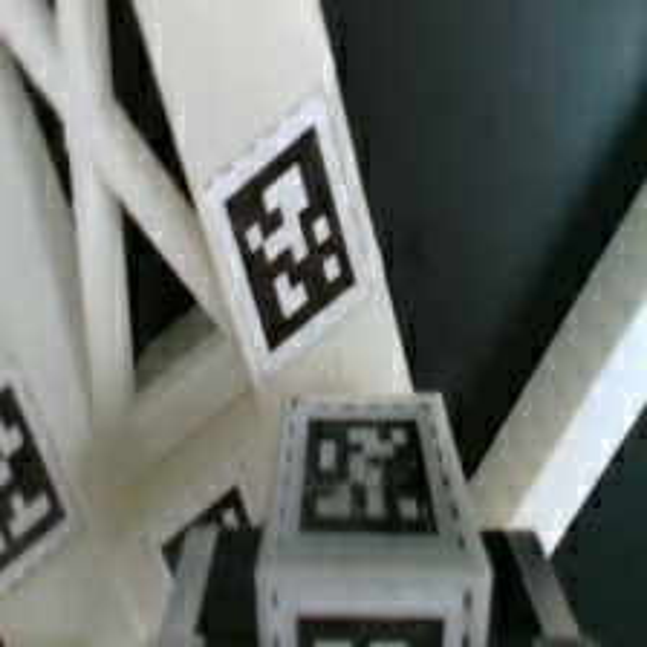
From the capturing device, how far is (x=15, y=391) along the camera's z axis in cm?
9.8

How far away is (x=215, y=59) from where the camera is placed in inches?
3.37

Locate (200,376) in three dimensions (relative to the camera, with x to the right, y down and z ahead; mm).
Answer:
(-30, 8, 108)

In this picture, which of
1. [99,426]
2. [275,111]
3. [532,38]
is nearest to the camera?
[275,111]

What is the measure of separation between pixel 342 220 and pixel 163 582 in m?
0.07

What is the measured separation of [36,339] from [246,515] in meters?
0.05

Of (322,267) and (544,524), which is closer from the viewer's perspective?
(322,267)

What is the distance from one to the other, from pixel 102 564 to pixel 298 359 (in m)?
0.06

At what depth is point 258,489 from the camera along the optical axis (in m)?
0.10

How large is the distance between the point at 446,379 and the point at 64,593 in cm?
15.4

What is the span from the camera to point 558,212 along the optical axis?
194 mm

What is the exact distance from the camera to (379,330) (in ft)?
0.32

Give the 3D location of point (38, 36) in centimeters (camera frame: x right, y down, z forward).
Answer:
(-5.7, -3.1, 9.0)

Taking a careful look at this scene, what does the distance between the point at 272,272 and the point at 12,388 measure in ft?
0.19

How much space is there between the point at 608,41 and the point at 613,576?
0.483ft

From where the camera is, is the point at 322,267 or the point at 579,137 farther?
the point at 579,137

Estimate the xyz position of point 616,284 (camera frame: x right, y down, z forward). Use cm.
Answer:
(11.7, -0.8, 18.6)

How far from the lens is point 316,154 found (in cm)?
8.9

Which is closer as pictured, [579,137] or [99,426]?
[99,426]

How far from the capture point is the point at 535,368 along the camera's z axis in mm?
208

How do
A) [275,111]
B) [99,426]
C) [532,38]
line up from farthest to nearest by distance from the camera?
[532,38] → [99,426] → [275,111]

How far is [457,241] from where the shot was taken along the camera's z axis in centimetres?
19.5

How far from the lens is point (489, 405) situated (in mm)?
211
